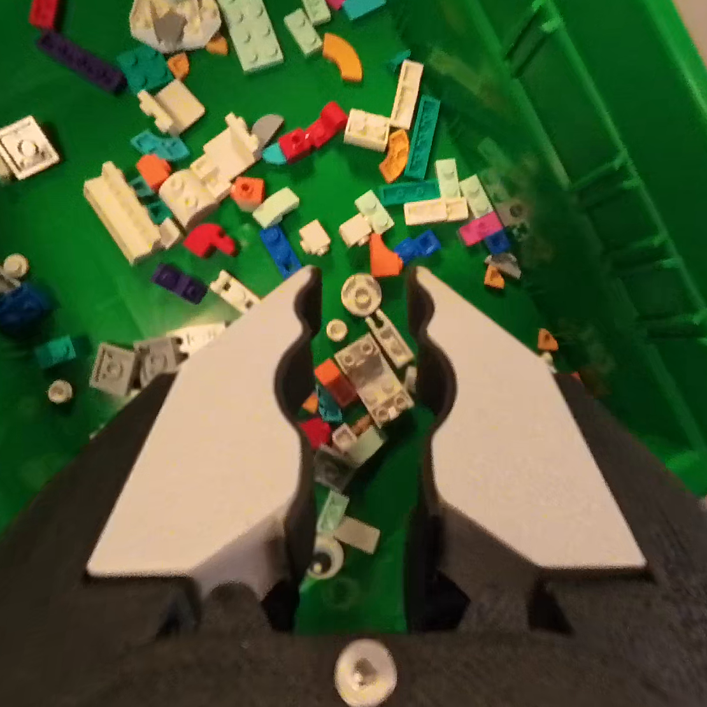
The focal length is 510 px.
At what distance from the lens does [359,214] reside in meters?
0.20

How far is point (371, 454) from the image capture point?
7.77 inches

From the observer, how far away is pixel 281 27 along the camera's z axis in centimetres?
19.6

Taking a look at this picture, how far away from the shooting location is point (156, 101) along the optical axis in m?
0.18

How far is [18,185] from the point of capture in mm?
193

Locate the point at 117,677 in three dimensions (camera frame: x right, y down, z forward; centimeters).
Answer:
(-2.3, 3.1, 5.3)

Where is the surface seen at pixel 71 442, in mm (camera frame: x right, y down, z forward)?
(-104, 32, 198)

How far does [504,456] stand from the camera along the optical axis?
7.9 cm

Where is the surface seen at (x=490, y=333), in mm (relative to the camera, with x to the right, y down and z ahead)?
(29, -5, 105)

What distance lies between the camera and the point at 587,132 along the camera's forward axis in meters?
0.14

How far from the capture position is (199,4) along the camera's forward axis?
18.7 cm

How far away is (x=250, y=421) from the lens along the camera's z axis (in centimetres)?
8.6
